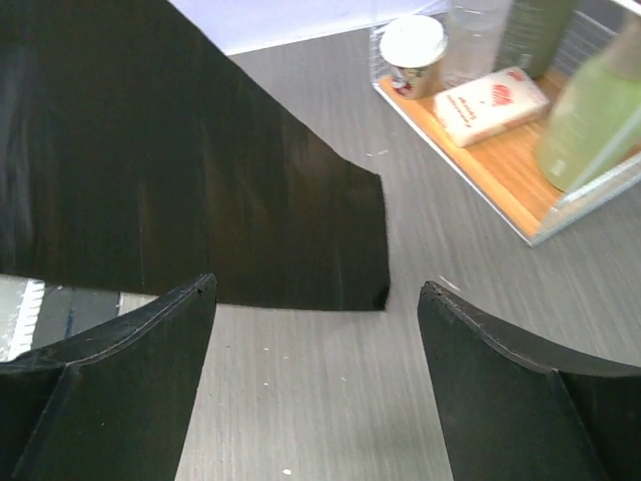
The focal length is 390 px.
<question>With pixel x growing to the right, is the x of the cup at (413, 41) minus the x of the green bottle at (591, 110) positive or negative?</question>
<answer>Negative.</answer>
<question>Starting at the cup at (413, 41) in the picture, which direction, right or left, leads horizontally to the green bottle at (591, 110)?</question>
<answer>Right.</answer>
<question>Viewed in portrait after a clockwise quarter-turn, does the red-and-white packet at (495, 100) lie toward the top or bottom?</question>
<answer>Bottom.</answer>
